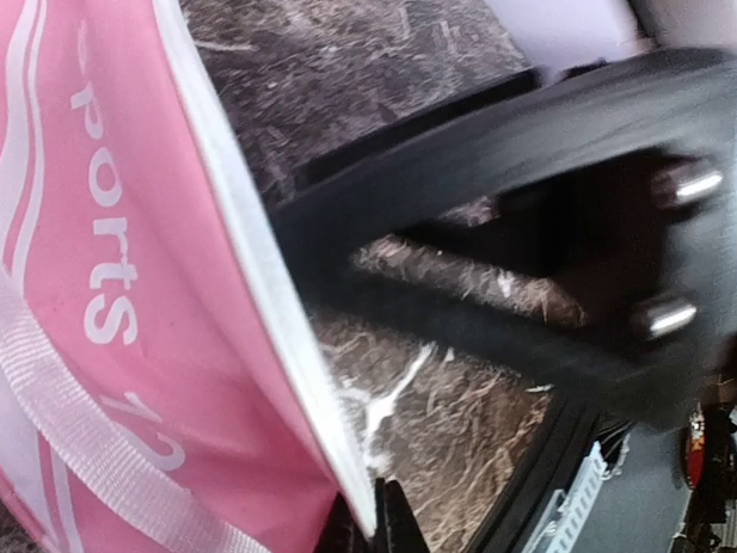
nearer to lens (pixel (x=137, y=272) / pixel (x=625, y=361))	pixel (x=625, y=361)
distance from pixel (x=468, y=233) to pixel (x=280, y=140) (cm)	12.3
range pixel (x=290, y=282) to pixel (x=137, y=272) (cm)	10.8
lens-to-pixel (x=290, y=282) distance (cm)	6.4
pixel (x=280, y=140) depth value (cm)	19.9
